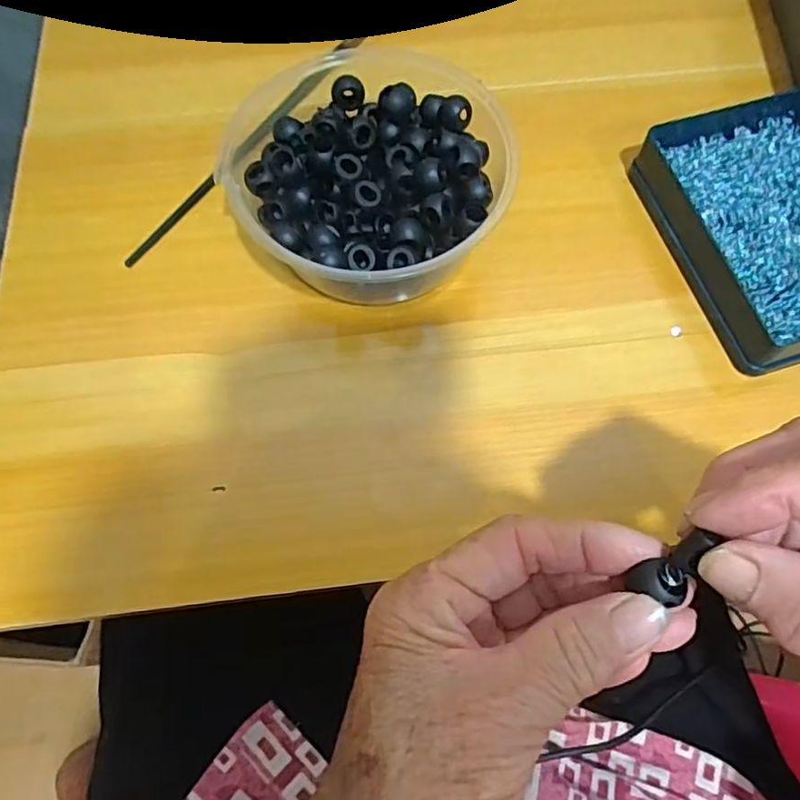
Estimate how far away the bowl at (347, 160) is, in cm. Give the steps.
Opposite edges: (213, 174), (518, 174)
Real size ≈ 16.4 cm
Size in pixels = 518 − 213 = 305 px
Focal length ≈ 610 px
Depth = focal length × real size / size in pixels = 610 × 16.4 / 305 = 32.8 cm
